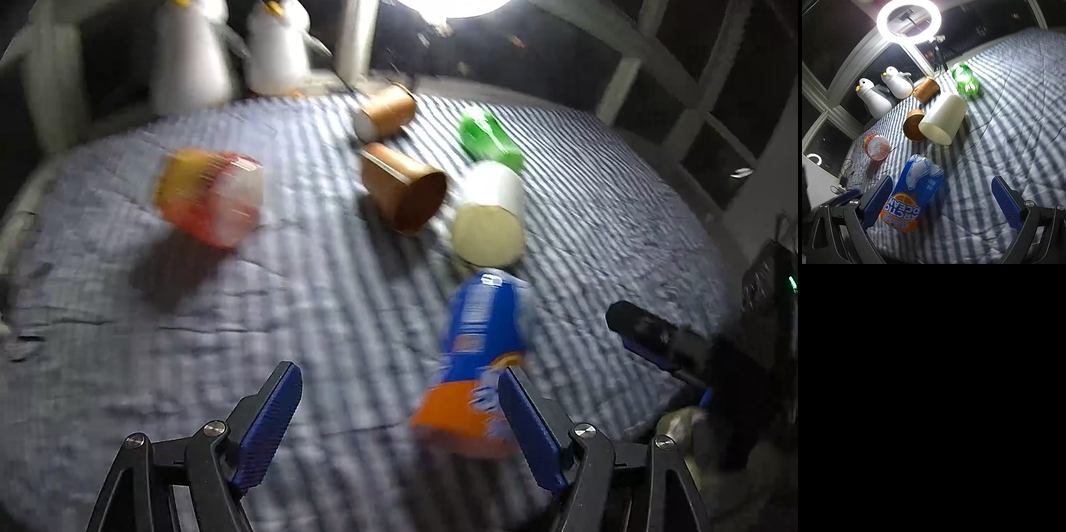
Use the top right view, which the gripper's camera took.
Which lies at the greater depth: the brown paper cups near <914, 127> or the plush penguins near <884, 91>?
plush penguins
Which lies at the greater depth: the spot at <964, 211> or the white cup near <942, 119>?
white cup near <942, 119>
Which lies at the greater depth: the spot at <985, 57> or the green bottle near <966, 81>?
spot at <985, 57>
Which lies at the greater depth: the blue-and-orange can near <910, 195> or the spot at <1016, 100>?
spot at <1016, 100>
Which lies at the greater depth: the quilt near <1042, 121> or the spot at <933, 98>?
spot at <933, 98>
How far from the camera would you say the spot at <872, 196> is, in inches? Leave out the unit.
3.1
